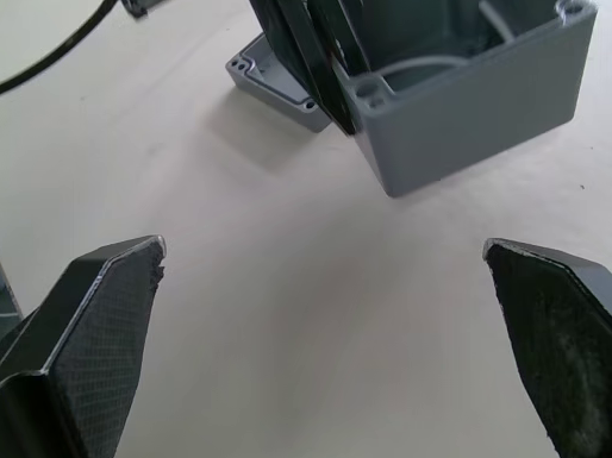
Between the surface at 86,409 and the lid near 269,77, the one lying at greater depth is the lid near 269,77.
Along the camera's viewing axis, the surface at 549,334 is 7.9 centimetres out.
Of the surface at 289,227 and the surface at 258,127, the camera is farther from the surface at 258,127.
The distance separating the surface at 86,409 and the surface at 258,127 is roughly 20.2 centimetres.
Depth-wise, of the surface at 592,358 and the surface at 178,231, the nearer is the surface at 592,358.
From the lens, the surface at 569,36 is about 12.9 centimetres away.
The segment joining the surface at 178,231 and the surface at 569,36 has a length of 17.9 centimetres.
